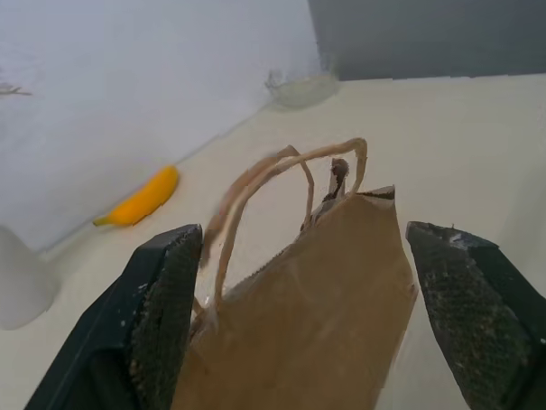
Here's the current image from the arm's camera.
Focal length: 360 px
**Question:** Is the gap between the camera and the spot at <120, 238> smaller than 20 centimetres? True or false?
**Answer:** false

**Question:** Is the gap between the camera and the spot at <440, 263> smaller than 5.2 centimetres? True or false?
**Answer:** false

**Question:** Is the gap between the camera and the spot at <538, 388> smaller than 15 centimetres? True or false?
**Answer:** true

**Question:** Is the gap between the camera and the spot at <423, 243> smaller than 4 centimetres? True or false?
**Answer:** false

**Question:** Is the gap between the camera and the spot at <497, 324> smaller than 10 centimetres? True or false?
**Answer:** true

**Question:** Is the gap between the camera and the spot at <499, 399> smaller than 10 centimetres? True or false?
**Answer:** true

